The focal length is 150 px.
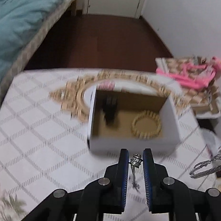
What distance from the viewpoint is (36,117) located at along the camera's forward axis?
1.079ft

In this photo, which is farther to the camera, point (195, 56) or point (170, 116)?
point (195, 56)

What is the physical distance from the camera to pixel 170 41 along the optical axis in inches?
51.61

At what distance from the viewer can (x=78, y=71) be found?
437mm

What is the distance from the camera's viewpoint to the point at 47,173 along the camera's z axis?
25.7 cm

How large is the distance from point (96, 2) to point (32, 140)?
2280 millimetres

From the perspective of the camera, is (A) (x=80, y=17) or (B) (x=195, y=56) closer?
(B) (x=195, y=56)

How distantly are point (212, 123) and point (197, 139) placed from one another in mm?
672

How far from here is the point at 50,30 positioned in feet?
4.984

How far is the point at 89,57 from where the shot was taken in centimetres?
123.5

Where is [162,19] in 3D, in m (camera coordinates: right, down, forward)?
(0.571, -1.090, 1.408)

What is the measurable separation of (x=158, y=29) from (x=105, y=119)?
5.591 ft

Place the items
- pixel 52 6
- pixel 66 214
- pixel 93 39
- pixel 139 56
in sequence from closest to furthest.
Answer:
1. pixel 66 214
2. pixel 52 6
3. pixel 139 56
4. pixel 93 39

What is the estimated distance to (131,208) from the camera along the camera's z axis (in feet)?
0.766

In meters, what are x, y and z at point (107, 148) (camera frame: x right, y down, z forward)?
(-0.007, 0.073, 0.278)

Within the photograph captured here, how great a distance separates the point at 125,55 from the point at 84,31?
0.664 m

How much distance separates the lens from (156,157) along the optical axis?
0.304 meters
